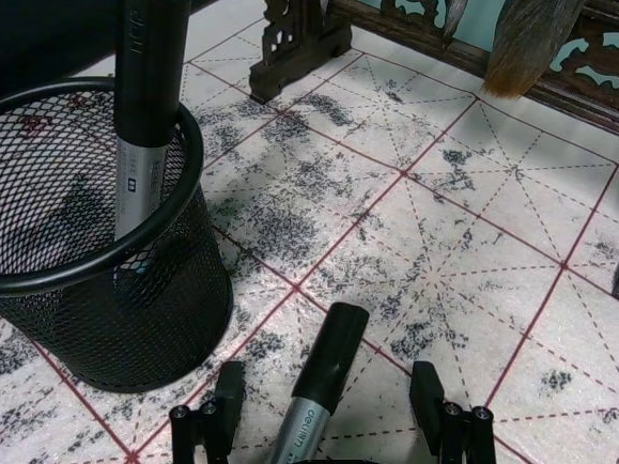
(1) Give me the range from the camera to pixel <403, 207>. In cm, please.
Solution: 23.5 cm
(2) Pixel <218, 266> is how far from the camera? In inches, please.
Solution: 7.0 in
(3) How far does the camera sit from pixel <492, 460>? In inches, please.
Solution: 4.6 in
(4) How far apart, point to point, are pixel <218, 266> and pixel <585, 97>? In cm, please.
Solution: 19.0 cm
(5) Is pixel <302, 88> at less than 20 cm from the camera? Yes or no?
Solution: No
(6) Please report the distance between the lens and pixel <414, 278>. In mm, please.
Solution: 208 mm
